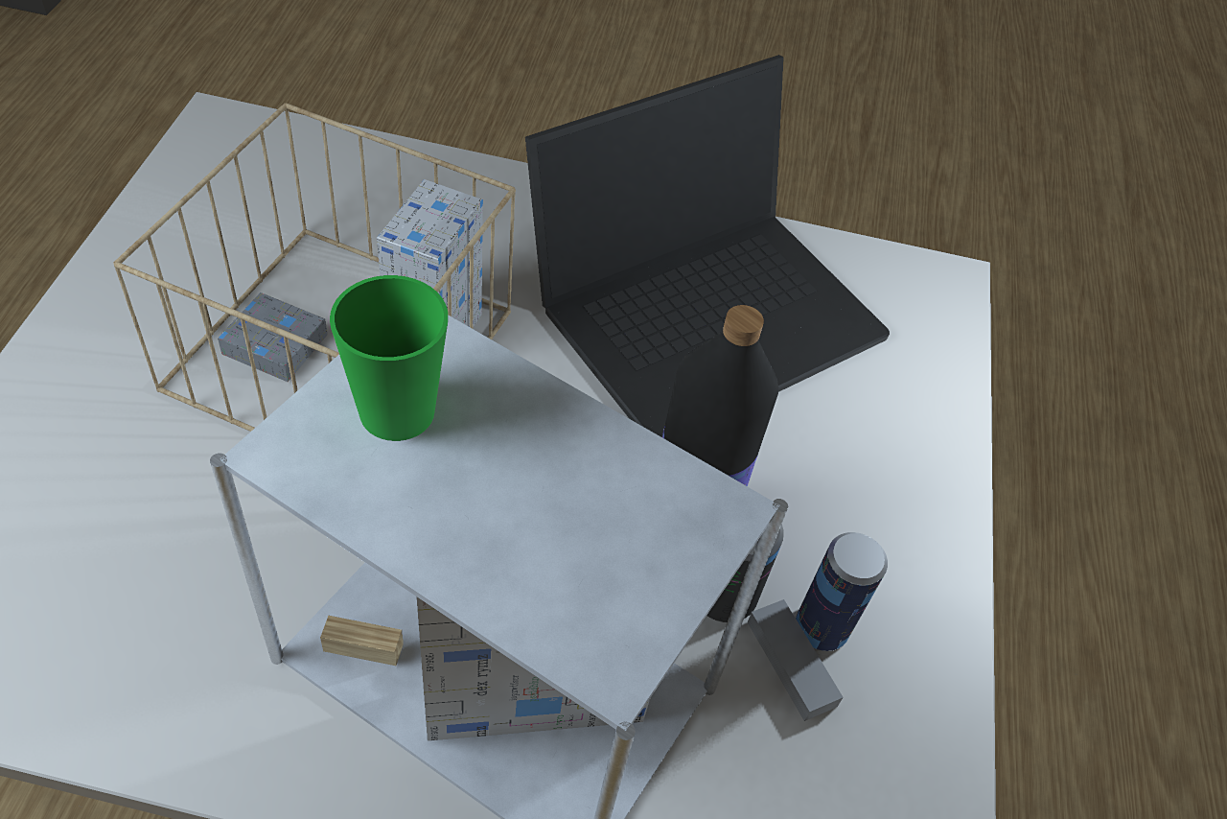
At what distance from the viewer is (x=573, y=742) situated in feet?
3.218

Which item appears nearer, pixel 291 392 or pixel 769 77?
pixel 291 392

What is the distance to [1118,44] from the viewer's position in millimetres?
3480

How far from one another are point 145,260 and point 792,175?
196.8 cm

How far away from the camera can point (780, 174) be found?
292.7cm

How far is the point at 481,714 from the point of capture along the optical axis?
940 millimetres

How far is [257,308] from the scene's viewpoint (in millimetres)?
1228

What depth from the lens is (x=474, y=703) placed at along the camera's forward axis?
3.020ft

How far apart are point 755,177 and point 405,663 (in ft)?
2.373

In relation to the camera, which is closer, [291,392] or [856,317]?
[291,392]

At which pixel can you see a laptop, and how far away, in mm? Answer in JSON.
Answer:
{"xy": [681, 240], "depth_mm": 1358}

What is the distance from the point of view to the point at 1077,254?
2845mm

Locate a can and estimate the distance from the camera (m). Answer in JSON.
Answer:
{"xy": [842, 590], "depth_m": 0.979}

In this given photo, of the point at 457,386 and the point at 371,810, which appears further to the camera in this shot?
the point at 371,810

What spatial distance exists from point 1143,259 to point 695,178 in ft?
6.510

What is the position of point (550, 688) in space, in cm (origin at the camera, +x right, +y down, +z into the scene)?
(-5.1, 22.7, 91.7)

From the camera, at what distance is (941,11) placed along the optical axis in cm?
350.0

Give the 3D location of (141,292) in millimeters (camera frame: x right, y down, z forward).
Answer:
(-529, -130, 1261)

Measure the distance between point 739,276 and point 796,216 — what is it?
5.056ft
